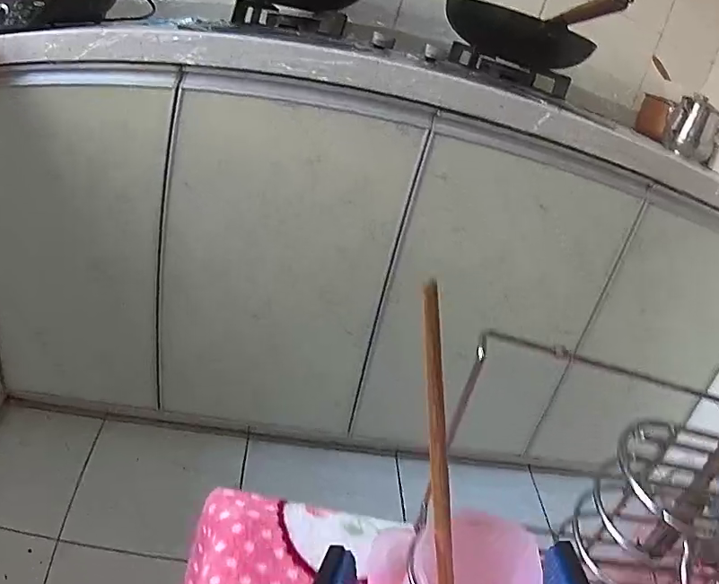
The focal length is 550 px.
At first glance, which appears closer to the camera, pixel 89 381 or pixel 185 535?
pixel 185 535

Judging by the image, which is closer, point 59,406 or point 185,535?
point 185,535

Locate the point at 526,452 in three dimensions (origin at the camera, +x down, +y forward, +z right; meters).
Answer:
(0.352, 1.150, 0.369)

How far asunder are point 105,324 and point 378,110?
23.92 inches

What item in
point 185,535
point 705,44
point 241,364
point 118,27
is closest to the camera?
point 118,27

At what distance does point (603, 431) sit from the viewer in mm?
1133

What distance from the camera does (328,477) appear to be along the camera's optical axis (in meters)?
1.078

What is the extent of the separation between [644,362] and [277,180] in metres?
0.800

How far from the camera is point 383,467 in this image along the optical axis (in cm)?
113.3

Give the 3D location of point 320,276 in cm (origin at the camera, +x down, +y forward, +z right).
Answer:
(-2.7, 94.0, -6.7)

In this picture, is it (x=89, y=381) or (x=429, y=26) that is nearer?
(x=89, y=381)

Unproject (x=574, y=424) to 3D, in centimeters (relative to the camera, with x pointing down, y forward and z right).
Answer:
(28.1, 111.4, 46.6)

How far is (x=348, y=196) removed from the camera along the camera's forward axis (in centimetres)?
87.7

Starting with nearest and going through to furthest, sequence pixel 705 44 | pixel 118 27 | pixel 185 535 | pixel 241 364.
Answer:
1. pixel 118 27
2. pixel 185 535
3. pixel 241 364
4. pixel 705 44

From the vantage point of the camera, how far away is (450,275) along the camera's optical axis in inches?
37.17

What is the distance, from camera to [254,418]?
3.563ft

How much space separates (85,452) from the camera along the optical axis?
0.999 m

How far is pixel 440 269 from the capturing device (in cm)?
93.8

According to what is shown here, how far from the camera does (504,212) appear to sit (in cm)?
88.8

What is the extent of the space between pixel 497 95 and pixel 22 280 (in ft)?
2.871

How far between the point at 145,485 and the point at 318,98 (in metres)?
0.747

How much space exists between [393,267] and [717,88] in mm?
1064

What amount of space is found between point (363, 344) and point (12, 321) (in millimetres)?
709
